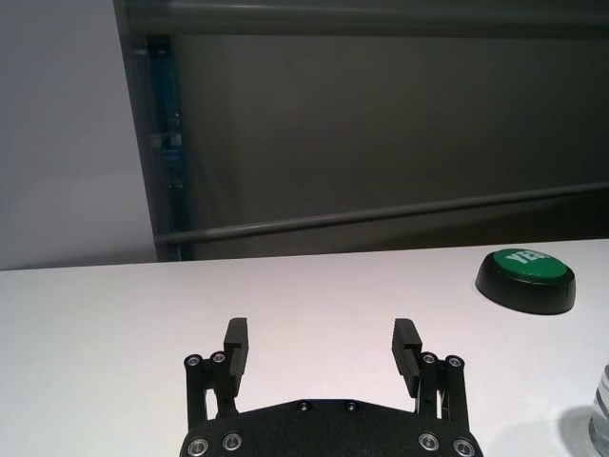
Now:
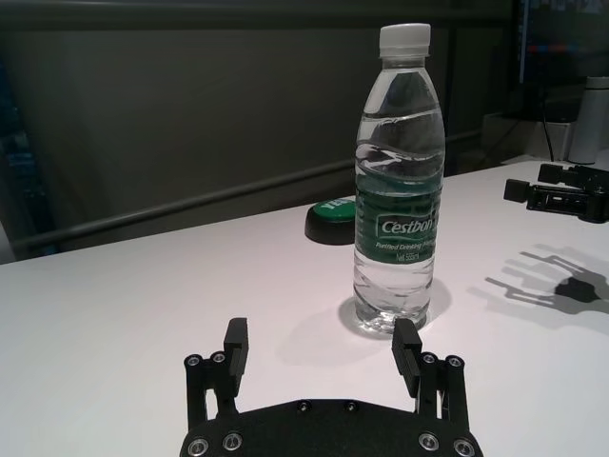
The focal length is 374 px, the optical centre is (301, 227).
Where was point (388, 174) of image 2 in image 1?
out of view
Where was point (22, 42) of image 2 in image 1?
[193, 48]
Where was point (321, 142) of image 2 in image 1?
[468, 168]
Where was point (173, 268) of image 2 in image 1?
[314, 304]
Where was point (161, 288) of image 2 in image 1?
[301, 329]
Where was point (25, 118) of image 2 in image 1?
[182, 119]
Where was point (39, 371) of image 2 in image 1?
[165, 413]
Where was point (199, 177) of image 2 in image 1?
[331, 192]
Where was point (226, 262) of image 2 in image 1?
[377, 308]
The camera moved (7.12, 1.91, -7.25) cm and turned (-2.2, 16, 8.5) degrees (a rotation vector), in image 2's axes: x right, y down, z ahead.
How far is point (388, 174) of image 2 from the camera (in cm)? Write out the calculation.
In image 1: out of view, so can't triangulate
Depth by eye ≈ 26.0 cm
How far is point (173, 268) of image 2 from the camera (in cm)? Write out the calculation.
In image 1: (314, 304)
Lens distortion: small
With the camera's turn undone = (314, 304) rotated by (2.2, -16, -8.5) degrees = (219, 296)
Parallax in x = 219 − 173 = 46 px
Pixels from centre = 219 − 301 = -82 px
Depth = (focal length × move right − pixels from centre × move ahead) / parallax = (374 × 7.12 − (-82) × (-7.25)) / 46 = (2662.88 − 594.5) / 46 = 2068.38 / 46 = 45.0 cm
